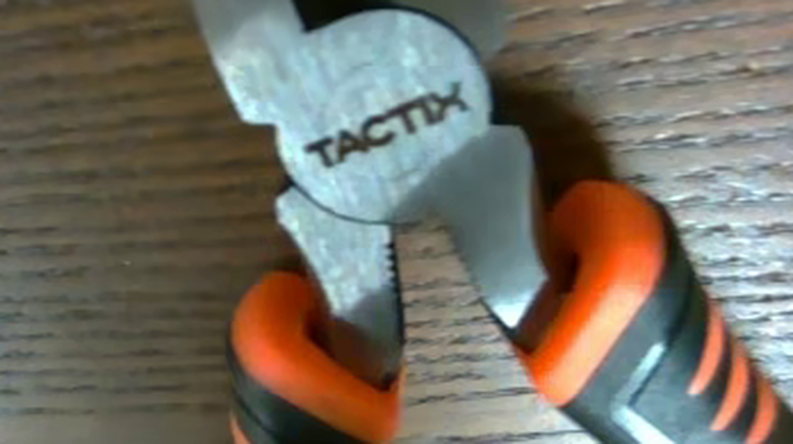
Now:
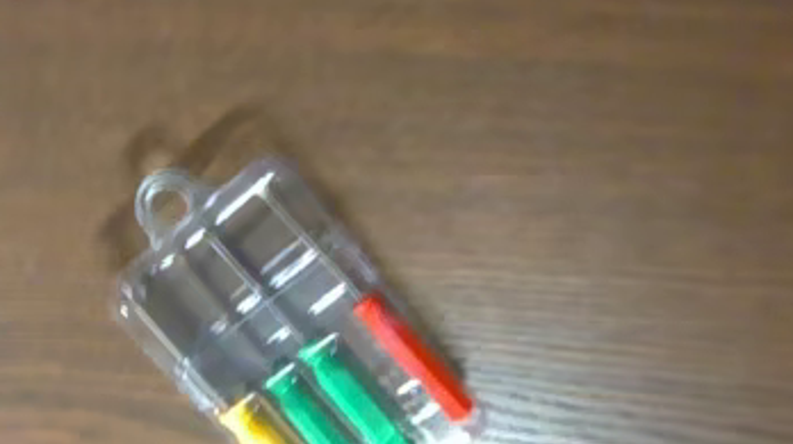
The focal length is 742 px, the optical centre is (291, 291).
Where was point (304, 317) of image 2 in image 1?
out of view
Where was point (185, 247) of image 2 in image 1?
out of view
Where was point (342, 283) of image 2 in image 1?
out of view
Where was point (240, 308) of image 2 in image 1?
out of view
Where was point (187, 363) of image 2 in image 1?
out of view
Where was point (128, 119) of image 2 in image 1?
out of view
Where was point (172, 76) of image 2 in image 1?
out of view
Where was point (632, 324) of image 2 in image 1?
out of view
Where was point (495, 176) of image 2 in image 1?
out of view
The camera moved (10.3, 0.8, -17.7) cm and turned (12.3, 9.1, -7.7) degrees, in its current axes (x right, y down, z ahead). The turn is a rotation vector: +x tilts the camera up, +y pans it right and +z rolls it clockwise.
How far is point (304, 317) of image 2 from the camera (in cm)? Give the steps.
Same point in image 1: out of view, so can't triangulate
Depth: about 24.5 cm
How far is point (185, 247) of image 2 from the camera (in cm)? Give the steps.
Same point in image 1: out of view, so can't triangulate
Depth: about 24.3 cm
